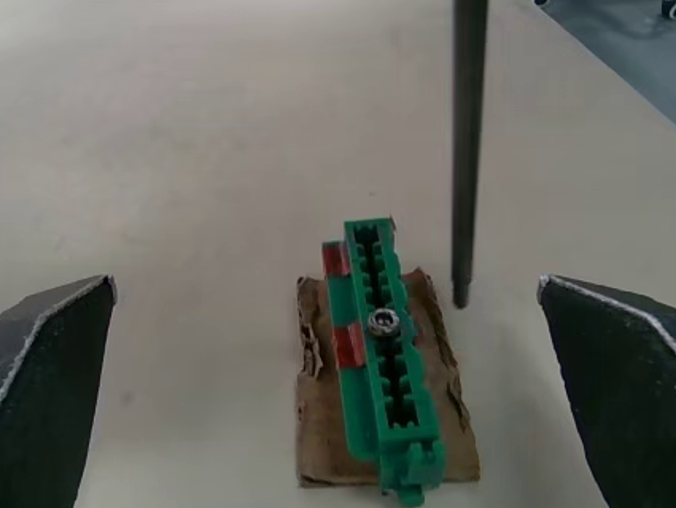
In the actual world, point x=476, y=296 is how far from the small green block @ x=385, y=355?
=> About 1.2 inches
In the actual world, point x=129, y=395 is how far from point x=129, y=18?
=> About 5.7 inches
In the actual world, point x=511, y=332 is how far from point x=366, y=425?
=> About 1.4 inches
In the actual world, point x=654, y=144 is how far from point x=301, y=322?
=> About 3.9 inches
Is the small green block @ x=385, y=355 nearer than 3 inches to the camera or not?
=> No
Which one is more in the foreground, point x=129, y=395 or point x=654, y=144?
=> Point x=129, y=395
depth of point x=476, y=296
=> About 4.9 inches
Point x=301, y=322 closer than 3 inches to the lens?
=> No
